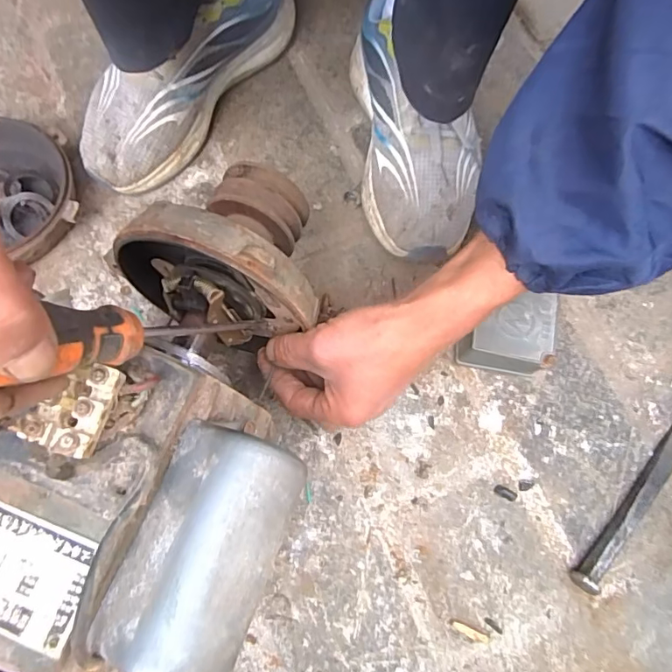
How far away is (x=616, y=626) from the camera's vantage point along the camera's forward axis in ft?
1.266

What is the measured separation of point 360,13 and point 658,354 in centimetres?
47.7

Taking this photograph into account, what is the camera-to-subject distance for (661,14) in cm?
24.0

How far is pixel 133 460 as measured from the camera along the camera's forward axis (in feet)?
0.764

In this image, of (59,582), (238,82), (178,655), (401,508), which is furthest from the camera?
(238,82)

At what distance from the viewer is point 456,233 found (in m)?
0.457

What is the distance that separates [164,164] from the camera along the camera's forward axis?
477mm

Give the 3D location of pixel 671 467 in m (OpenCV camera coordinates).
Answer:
(0.286, 0.114, 0.431)

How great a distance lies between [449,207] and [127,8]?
0.277 meters

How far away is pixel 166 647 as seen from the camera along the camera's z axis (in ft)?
0.618

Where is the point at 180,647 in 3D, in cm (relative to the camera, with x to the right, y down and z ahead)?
(-6.4, 12.8, 18.9)

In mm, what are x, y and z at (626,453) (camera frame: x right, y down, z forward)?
(251, 104, 436)

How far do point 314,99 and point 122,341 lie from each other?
1.371ft

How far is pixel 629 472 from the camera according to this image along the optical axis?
0.428 metres

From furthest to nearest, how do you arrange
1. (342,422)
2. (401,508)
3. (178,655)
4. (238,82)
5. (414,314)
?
(238,82) > (401,508) > (342,422) > (414,314) > (178,655)

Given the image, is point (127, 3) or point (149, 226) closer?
point (149, 226)

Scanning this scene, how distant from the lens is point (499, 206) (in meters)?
0.267

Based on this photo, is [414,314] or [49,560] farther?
[414,314]

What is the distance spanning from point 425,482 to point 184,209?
281mm

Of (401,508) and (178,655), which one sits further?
(401,508)

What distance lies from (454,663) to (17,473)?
33.7 centimetres

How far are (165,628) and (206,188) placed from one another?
1.343 feet

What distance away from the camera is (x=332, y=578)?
376mm
